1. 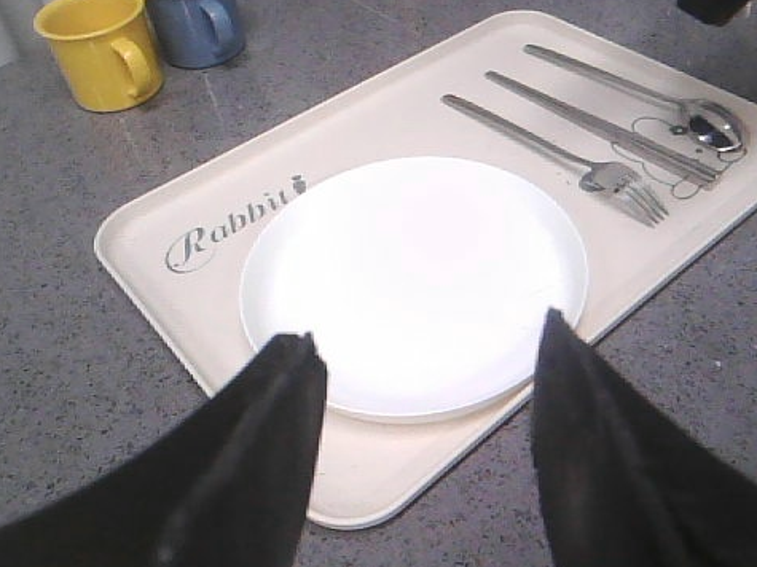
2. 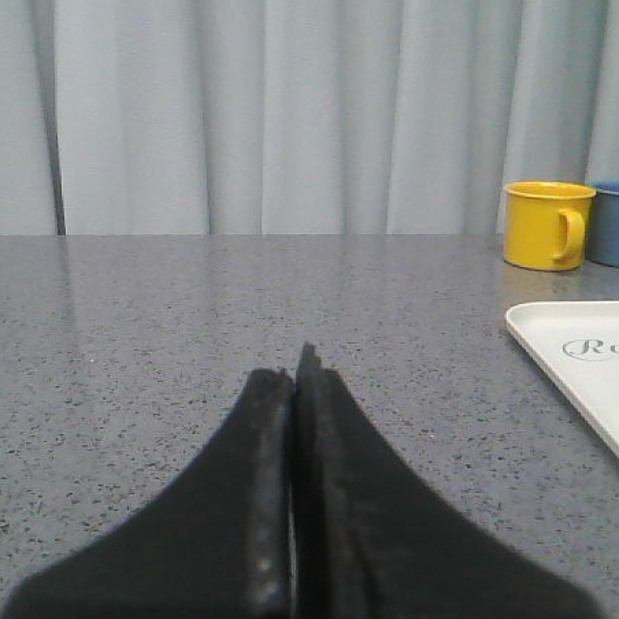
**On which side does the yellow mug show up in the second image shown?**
right

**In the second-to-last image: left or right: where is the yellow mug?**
left

